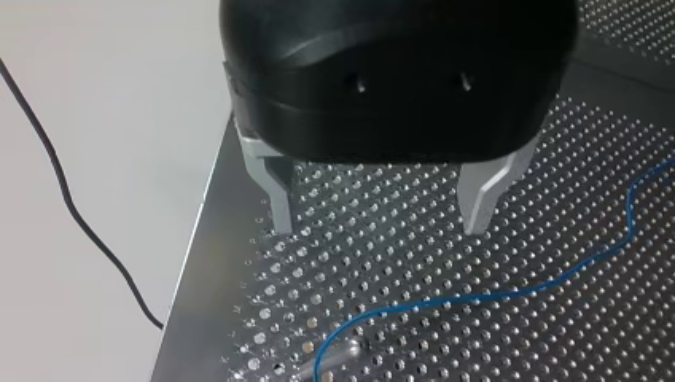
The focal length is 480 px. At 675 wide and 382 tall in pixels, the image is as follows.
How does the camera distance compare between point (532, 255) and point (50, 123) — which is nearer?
point (50, 123)

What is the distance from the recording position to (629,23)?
696 mm

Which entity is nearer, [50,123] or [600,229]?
[50,123]

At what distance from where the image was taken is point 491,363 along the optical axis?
0.430m

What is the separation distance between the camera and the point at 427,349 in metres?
0.420

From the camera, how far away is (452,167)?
0.513 m

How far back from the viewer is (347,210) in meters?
0.458

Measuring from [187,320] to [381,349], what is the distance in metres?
0.161

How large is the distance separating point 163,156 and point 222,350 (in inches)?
7.27

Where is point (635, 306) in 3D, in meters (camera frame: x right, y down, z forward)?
(0.302, 0.104, 0.501)

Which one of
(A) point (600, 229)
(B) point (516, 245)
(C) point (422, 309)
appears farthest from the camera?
(A) point (600, 229)

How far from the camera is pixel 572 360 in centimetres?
45.6

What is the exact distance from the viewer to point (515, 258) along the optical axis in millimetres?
486

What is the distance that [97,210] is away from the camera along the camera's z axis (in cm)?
41.0

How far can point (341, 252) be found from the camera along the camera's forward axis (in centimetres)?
43.9

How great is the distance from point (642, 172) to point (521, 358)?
0.992ft

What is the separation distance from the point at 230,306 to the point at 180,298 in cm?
3.9

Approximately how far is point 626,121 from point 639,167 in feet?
0.215

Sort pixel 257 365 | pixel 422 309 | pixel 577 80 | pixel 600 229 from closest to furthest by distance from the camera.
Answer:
pixel 257 365, pixel 422 309, pixel 600 229, pixel 577 80

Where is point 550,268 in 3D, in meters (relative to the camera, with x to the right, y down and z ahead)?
(0.209, 0.063, 0.491)

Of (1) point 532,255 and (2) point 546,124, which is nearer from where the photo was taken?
(1) point 532,255

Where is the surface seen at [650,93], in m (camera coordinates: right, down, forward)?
(0.410, -0.151, 0.646)

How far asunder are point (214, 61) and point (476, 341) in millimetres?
377
